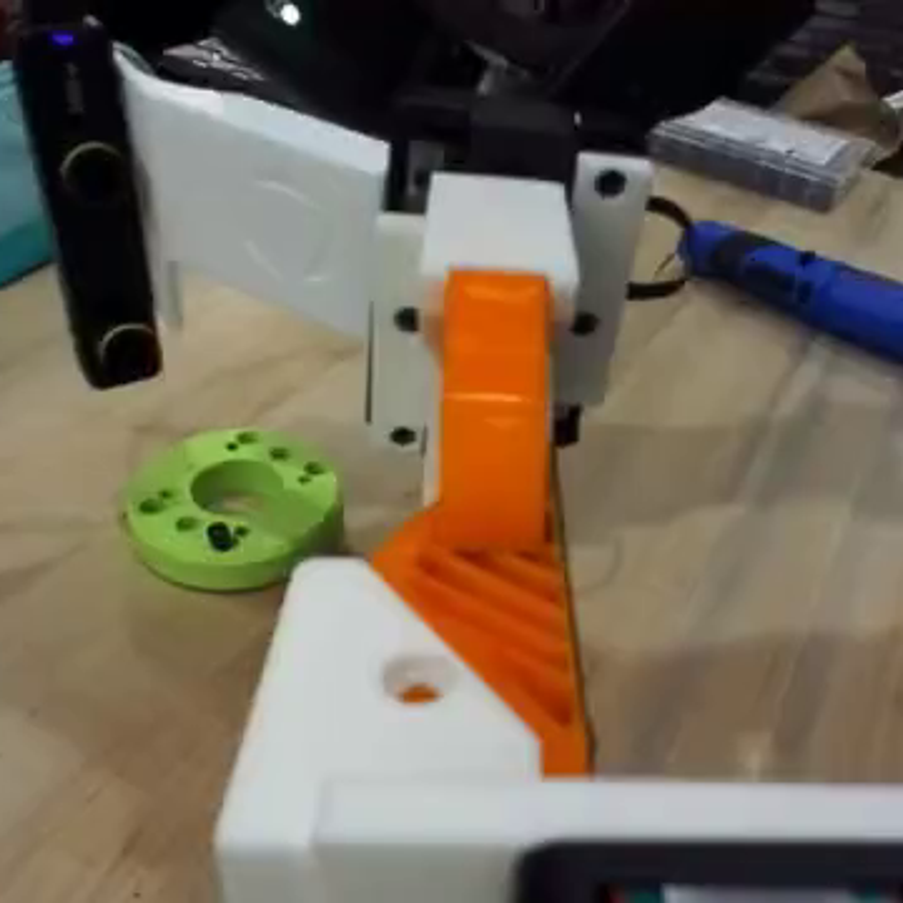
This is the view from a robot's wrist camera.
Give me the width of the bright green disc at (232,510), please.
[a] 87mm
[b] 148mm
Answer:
[a]
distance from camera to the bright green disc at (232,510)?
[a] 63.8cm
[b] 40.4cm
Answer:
[b]
